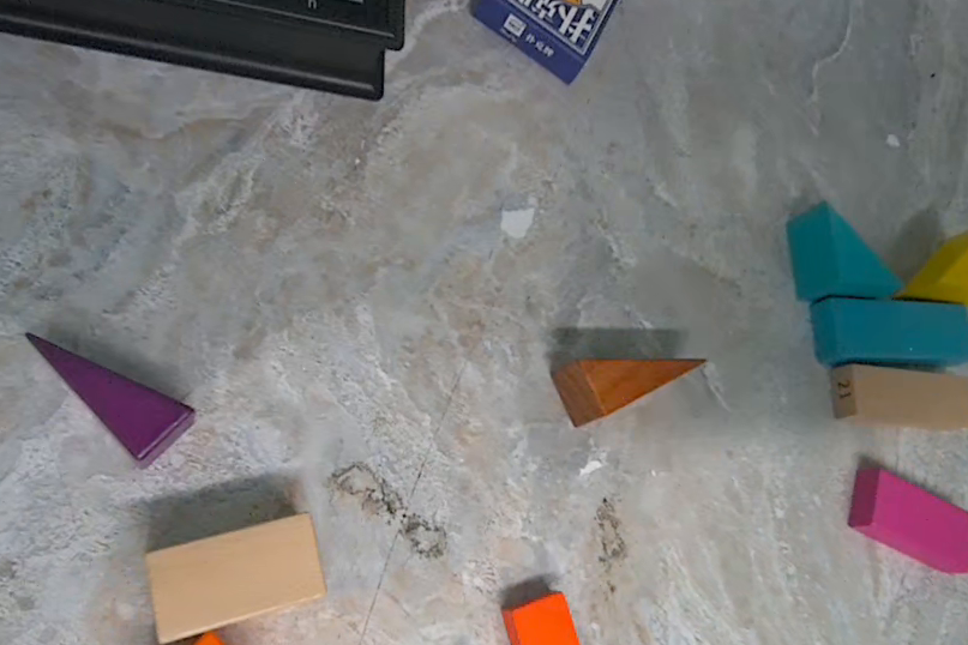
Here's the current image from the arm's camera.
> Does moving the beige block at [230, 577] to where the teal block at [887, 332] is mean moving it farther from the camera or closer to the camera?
farther
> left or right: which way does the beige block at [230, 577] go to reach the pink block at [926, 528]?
right
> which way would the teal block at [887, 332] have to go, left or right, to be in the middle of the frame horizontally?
left
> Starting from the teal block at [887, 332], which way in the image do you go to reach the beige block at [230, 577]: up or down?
down
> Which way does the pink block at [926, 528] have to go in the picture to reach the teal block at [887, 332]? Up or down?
up
